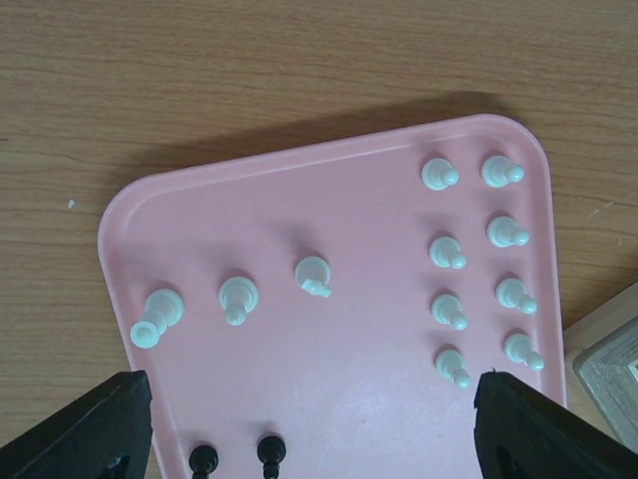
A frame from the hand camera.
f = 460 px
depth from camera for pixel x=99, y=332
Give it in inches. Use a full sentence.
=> The distance between the lens and pixel x=99, y=332 is 9.3 inches.
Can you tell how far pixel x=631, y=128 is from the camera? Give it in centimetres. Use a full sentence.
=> Pixel x=631, y=128 lies at roughly 23.9 centimetres from the camera.
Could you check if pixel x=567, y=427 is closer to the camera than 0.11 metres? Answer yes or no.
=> Yes
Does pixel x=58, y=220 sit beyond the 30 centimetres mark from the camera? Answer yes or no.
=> No
